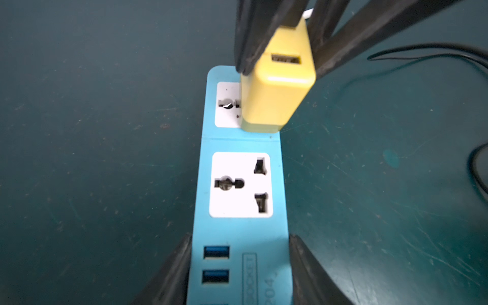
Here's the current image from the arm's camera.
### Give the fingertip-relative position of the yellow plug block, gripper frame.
1.5 centimeters to the right, then 8.0 centimeters up, then 0.8 centimeters forward

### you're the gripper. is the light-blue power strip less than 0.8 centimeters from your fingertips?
no

